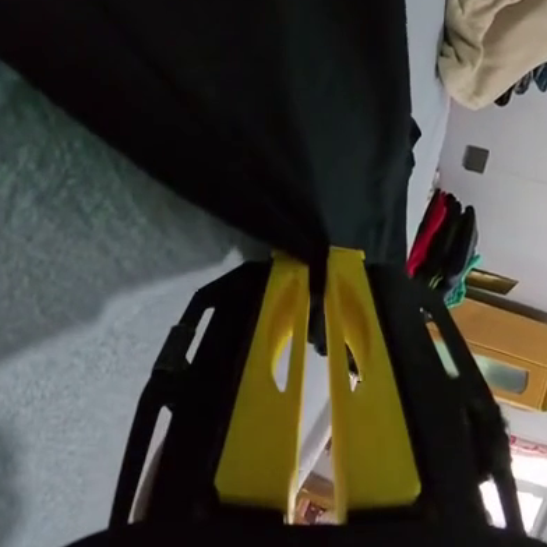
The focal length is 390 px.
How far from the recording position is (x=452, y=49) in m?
0.543

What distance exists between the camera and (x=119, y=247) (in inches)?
5.10

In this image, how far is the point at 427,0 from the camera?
0.397 meters

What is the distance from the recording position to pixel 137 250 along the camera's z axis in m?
0.138

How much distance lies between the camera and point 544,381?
2260 mm

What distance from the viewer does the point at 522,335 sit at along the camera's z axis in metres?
2.404
